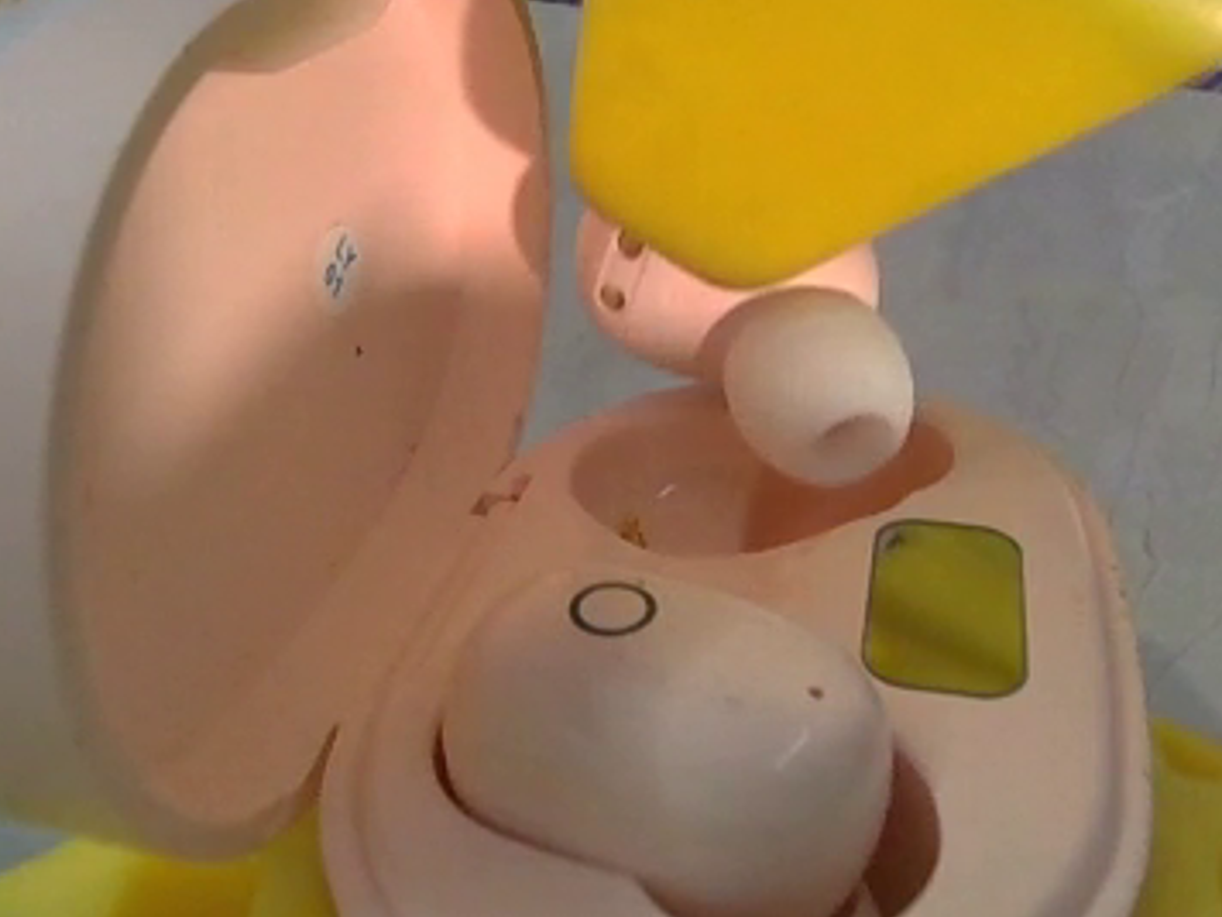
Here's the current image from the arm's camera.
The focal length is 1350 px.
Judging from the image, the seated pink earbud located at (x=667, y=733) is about two centimetres long.
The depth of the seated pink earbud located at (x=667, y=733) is six centimetres.
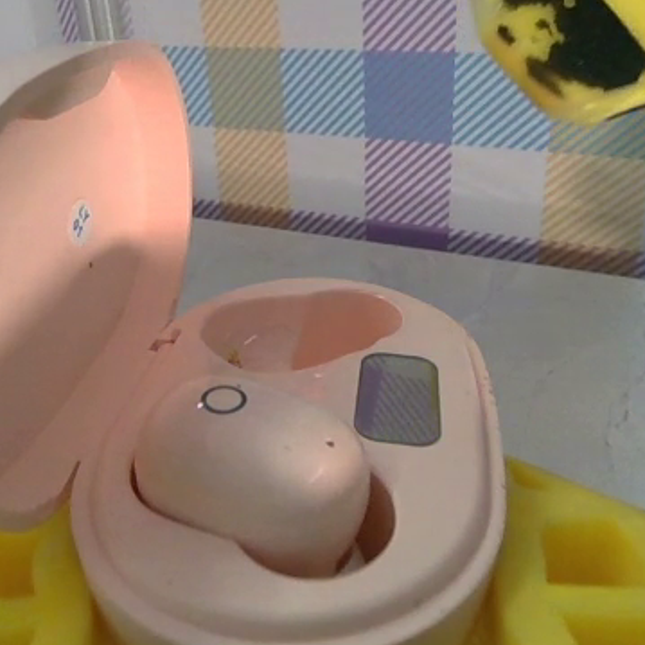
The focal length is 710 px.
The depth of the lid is six centimetres.
